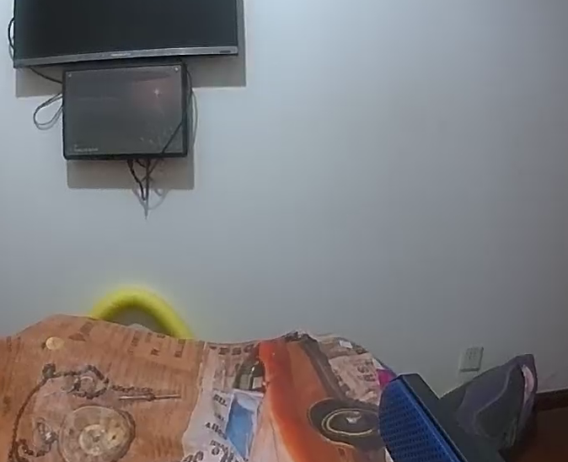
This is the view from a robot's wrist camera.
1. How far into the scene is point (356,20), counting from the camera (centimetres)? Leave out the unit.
163
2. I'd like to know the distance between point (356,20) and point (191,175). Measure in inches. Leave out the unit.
30
